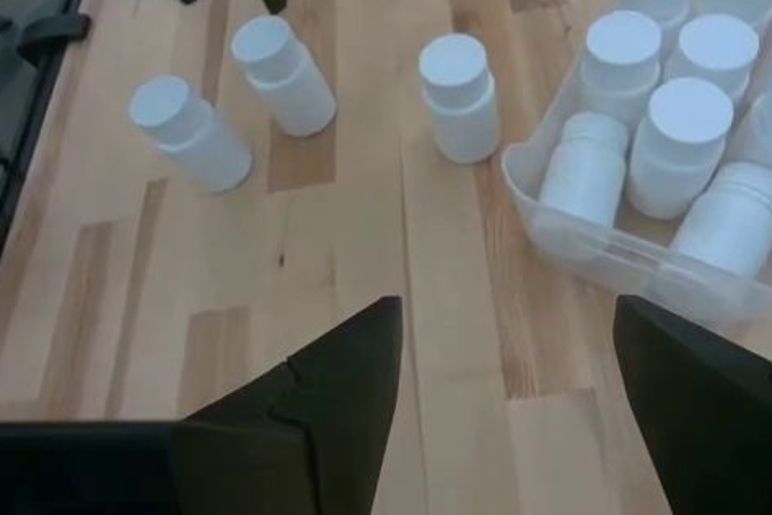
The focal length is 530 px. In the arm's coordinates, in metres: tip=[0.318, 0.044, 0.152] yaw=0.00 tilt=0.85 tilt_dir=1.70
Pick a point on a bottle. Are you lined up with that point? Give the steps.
Bottle: at (271, 52)
Going straight down, the gripper lands at: (529, 420)
Error right in the image ≈ -0.131 m
Error up in the image ≈ 0.187 m
Image right, in the arm's axes = (cos(yaw), sin(yaw)) = (cos(0.00), sin(0.00)) = (1.000, 0.000)
Image up, in the arm's axes = (-sin(yaw), cos(yaw)) = (0.000, 1.000)
Move = error right × image right + error up × image up = -0.131 × (1.000, 0.000) + 0.187 × (0.000, 1.000) = (-0.131, 0.187) m
Goal = tip + move = (0.318, 0.044) + (-0.131, 0.187) = (0.187, 0.231) m
Length of the move = √((-0.131)² + 0.187²) = 0.228 m
Lined up (within 0.02 m)? 0.228 ≥ 0.02, so no
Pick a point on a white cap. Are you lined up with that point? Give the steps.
White cap: at (451, 61)
Going straight down, the gripper lands at: (529, 420)
Error right in the image ≈ -0.029 m
Error up in the image ≈ 0.167 m
Image right, in the arm's axes = (cos(yaw), sin(yaw)) = (cos(0.00), sin(0.00)) = (1.000, 0.000)
Image up, in the arm's axes = (-sin(yaw), cos(yaw)) = (0.000, 1.000)
Move = error right × image right + error up × image up = -0.029 × (1.000, 0.000) + 0.167 × (0.000, 1.000) = (-0.029, 0.167) m
Goal = tip + move = (0.318, 0.044) + (-0.029, 0.167) = (0.289, 0.211) m
Length of the move = √((-0.029)² + 0.167²) = 0.169 m
Lined up (within 0.02 m)? 0.169 ≥ 0.02, so no
